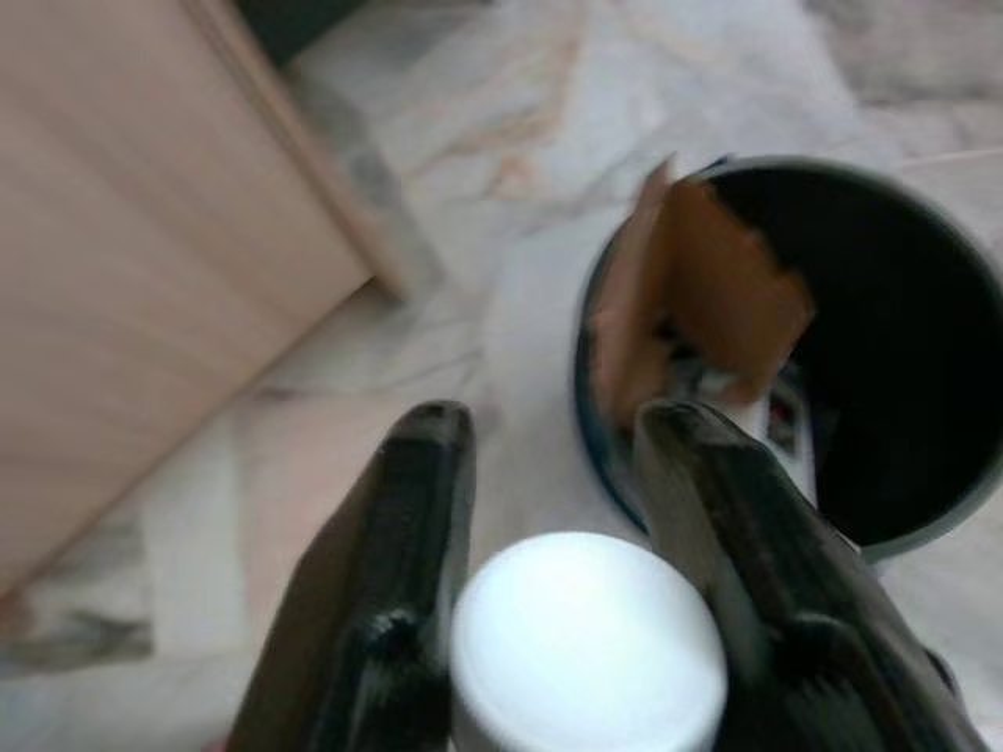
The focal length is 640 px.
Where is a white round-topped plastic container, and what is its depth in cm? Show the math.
Location: (588, 643)
Endpoints: (453, 641), (720, 641)
Apparent span = 720 − 453 = 267 px
Physical span ≈ 2.6 cm
Distance = focal length × physical span / apparent span = 640 × 2.6 / 267 = 6.2 cm
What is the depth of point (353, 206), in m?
0.575
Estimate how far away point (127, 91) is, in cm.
35.7
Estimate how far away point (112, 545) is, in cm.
76.0
